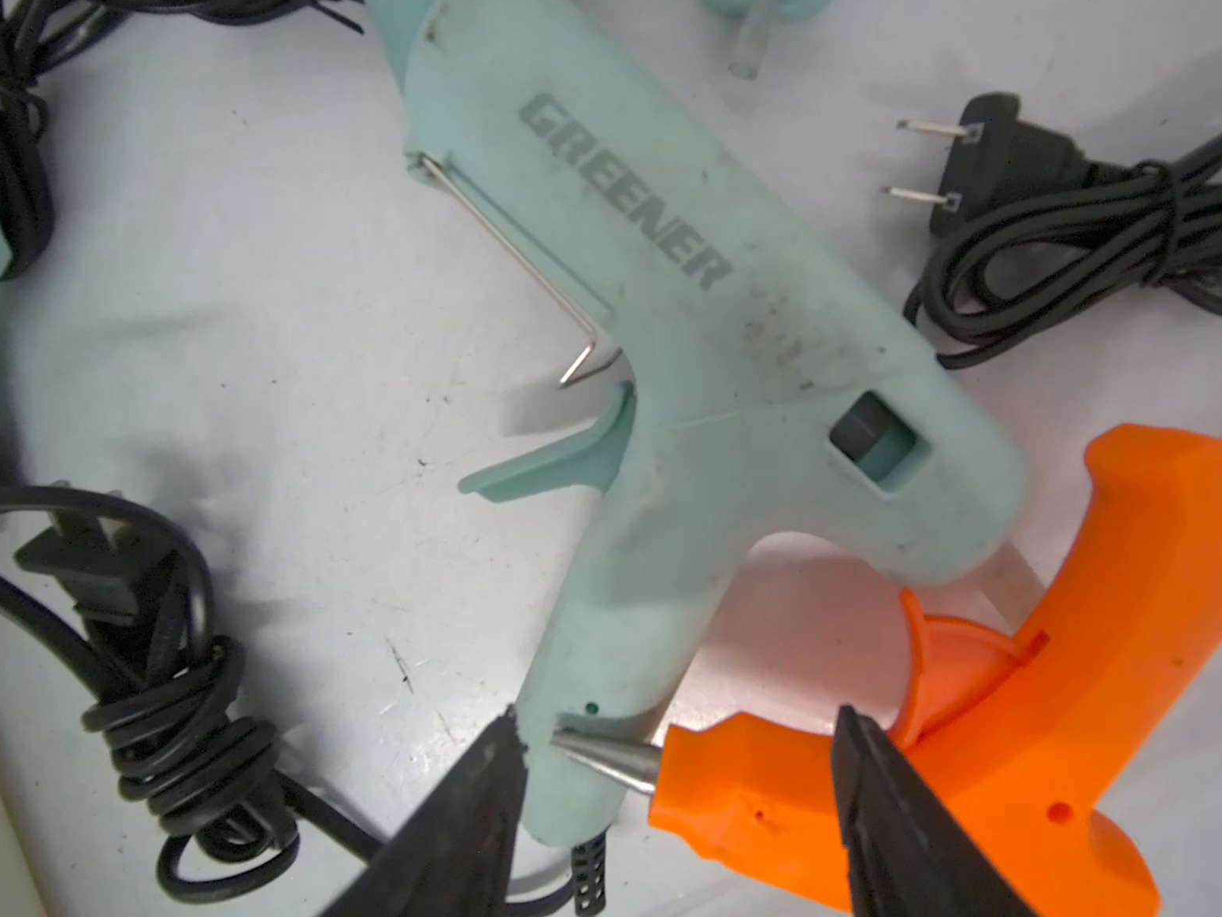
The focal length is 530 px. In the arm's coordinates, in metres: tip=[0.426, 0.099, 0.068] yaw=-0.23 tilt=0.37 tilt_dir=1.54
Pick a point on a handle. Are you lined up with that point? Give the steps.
Handle: pixel (657, 560)
Going straight down, the gripper lands at: (695, 675)
Offset right in the image ≈ -0.007 m
Offset up in the image ≈ 0.027 m
Image right, in the arm's axes = (cos(yaw), sin(yaw)) = (cos(-0.23), sin(-0.23)) = (0.974, -0.228)
Image up, in the arm's axes = (-sin(yaw), cos(yaw)) = (0.228, 0.974)
Move = offset right · image right + offset up · image up = -0.007 · (0.974, -0.228) + 0.027 · (0.228, 0.974) = (-0.001, 0.028) m
Goal = tip + move = (0.426, 0.099) + (-0.001, 0.028) = (0.425, 0.127) m
Length of the move = √((-0.001)² + 0.028²) = 0.028 m
Lined up (within 0.02 m)? 0.028 ≥ 0.02, so no
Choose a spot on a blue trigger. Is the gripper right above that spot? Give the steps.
Blue trigger: pixel (584, 458)
Going straight down, the gripper lands at: (695, 675)
Offset right in the image ≈ -0.025 m
Offset up in the image ≈ 0.045 m
Image right, in the arm's axes = (cos(yaw), sin(yaw)) = (cos(-0.23), sin(-0.23)) = (0.974, -0.228)
Image up, in the arm's axes = (-sin(yaw), cos(yaw)) = (0.228, 0.974)
Move = offset right · image right + offset up · image up = -0.025 · (0.974, -0.228) + 0.045 · (0.228, 0.974) = (-0.014, 0.050) m
Goal = tip + move = (0.426, 0.099) + (-0.014, 0.050) = (0.412, 0.149) m
Length of the move = √((-0.014)² + 0.050²) = 0.052 m
Lined up (within 0.02 m)? 0.052 ≥ 0.02, so no
